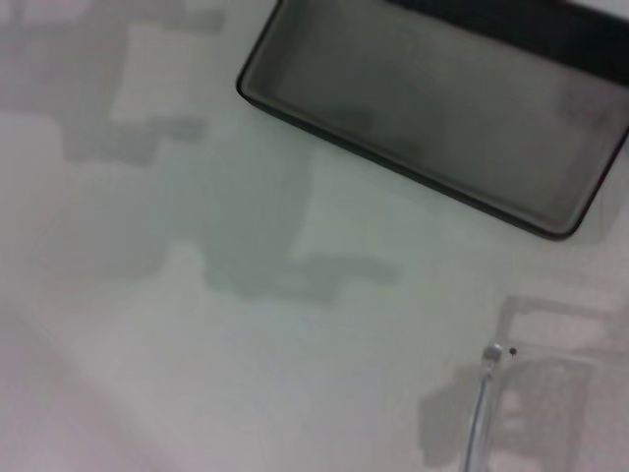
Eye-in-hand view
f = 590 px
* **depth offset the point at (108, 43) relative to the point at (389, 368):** 8 centimetres.
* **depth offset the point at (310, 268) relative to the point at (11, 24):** -9 centimetres.
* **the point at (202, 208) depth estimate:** 28 centimetres.
